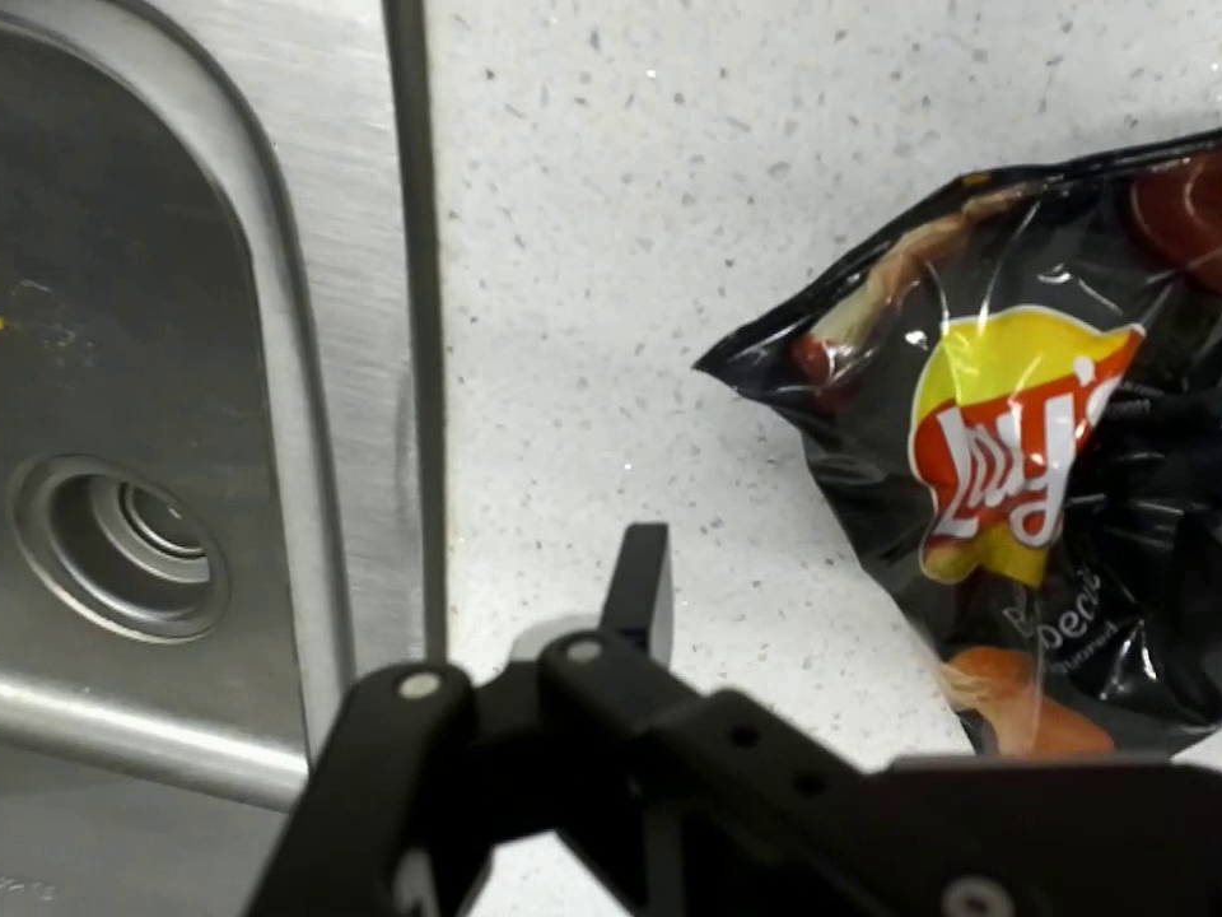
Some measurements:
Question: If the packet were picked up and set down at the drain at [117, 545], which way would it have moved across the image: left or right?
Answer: left

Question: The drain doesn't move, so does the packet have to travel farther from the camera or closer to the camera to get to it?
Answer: farther

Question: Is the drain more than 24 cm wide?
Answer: no

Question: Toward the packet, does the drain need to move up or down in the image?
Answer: up

